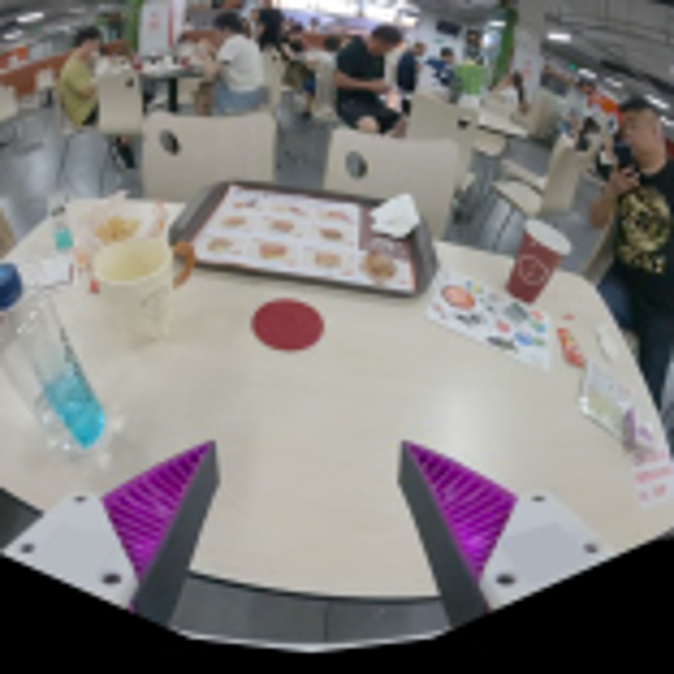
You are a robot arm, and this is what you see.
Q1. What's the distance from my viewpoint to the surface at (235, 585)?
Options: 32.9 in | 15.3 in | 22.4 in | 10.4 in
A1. 10.4 in

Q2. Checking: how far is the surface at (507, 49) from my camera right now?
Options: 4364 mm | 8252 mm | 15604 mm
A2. 4364 mm

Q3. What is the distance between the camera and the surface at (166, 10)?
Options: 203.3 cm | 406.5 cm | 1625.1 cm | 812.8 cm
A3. 406.5 cm

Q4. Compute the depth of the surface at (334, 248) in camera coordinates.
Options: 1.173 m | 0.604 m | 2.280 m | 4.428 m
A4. 0.604 m

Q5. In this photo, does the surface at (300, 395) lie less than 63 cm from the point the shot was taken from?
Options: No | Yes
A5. Yes

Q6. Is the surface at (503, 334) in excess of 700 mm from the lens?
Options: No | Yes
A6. No

